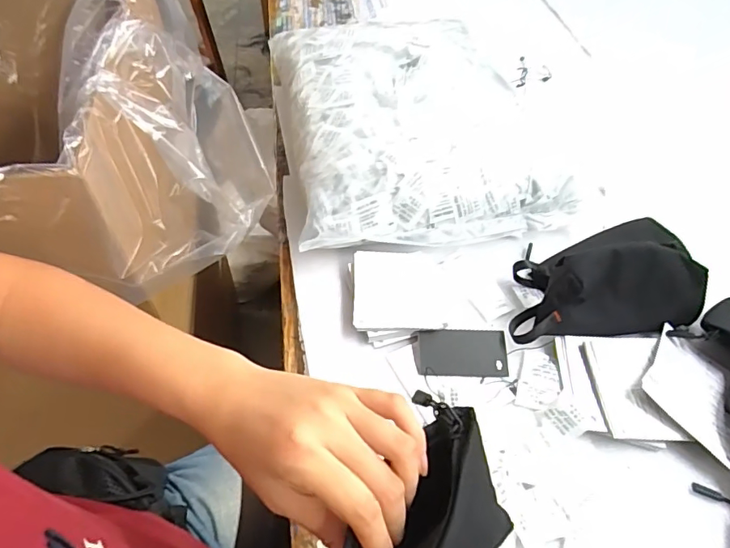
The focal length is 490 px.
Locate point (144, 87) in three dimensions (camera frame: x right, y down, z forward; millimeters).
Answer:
(-235, -199, 522)

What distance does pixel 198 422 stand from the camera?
277mm

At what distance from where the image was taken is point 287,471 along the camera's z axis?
229mm

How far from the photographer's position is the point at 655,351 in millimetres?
505

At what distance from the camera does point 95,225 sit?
0.432 metres

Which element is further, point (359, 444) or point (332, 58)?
point (332, 58)

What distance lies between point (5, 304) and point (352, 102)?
467 mm

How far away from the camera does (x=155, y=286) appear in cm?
48.8

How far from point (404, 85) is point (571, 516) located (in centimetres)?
53.9

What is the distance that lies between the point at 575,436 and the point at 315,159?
422 millimetres

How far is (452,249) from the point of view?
601 mm

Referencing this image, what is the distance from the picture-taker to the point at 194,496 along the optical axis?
48.0cm

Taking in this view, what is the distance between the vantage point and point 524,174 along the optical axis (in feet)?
2.006

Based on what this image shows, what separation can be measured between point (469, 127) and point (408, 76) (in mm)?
137

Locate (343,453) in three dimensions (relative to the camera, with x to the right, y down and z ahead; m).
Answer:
(-0.010, 0.086, 0.237)

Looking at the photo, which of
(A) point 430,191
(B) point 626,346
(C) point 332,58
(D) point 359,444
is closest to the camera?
(D) point 359,444

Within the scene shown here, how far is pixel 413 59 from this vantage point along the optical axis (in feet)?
2.348

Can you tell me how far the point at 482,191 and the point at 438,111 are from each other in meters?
0.123

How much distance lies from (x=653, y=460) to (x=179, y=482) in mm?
457

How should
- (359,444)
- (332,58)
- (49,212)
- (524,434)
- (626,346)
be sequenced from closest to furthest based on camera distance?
(359,444)
(49,212)
(524,434)
(626,346)
(332,58)

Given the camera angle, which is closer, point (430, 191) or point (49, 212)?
point (49, 212)

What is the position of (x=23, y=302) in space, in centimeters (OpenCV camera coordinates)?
(-22.0, 1.8, 31.7)

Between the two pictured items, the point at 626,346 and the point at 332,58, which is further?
the point at 332,58
